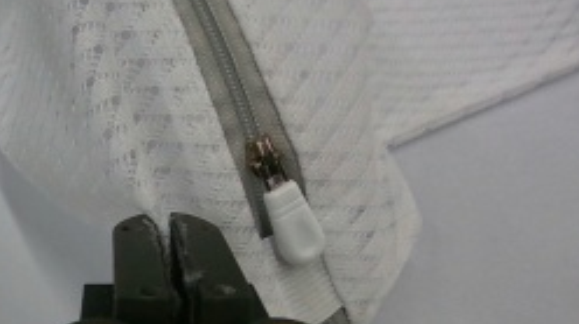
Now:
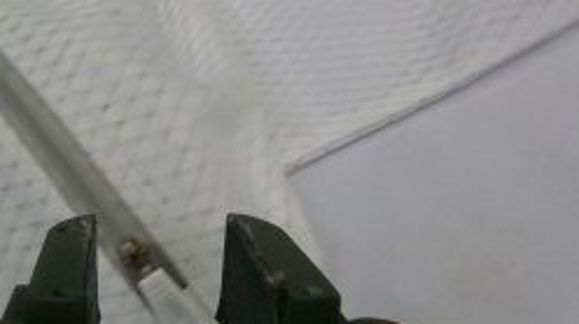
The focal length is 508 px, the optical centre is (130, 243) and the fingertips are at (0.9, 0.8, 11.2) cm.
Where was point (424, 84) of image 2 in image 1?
[550, 55]
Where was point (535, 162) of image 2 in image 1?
out of view
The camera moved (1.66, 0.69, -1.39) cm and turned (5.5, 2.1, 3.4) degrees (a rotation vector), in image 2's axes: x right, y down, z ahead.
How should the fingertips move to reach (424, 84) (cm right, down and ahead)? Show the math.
In image 1: (550, 55)
Lens distortion: small
Without the rotation = (550, 55) rotated by (-5.5, -2.1, -3.4) degrees = (497, 91)
Shift in x = 497 - 424 = 73 px
Pixels from centre = 497 - 130 = 367 px
Depth = (focal length · move right - pixels from centre · move ahead) / shift = (508 · 1.66 - 367 · (-1.39)) / 73 = (843.28 - (-510.13)) / 73 = 1353.41 / 73 = 18.5 cm
Right of the camera = (x - centre x) · depth / focal length = (424 - 130) · 18.5 / 508 = 10.7 cm
Down from the camera = (y - centre y) · depth / focal length = (84 - 243) · 18.5 / 508 = -5.8 cm
From the fingertips = (right, down, depth) - fingertips = (10.7, -5.8, 18.5) - (0.9, 0.8, 11.2) = (9.8, -6.6, 7.3) cm
Would closing now pinch that exact spot? no
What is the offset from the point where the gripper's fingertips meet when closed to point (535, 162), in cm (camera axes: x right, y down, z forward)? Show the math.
In image 1: out of view, so can't triangulate
Estimated depth ≈ 16.4 cm
Right of the camera ≈ 13.2 cm
Down from the camera ≈ -2.7 cm
From the fingertips = (right, down, depth) - fingertips = (13.2, -2.7, 16.4) - (0.9, 0.8, 11.2) = (12.3, -3.5, 5.2) cm
Would closing now pinch that exact spot? no
